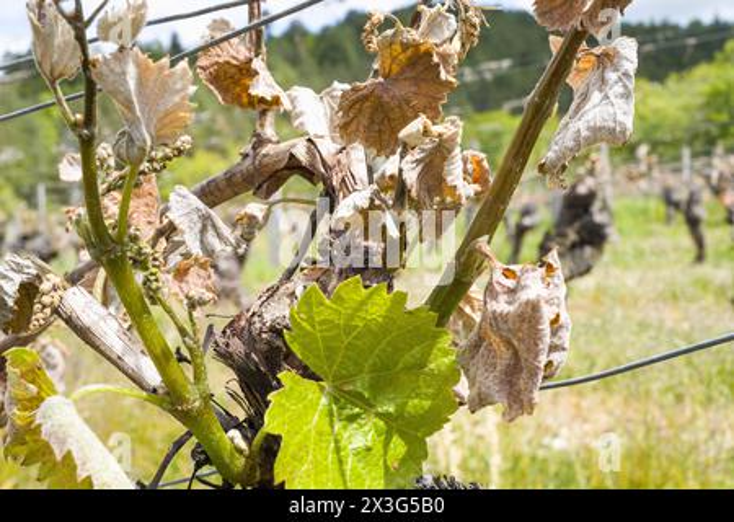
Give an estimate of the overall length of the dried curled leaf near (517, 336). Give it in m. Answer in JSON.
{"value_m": 0.078}
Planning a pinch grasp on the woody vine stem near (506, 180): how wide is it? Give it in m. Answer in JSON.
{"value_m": 0.010}
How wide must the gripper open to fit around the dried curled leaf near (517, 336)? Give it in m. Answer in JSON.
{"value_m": 0.045}
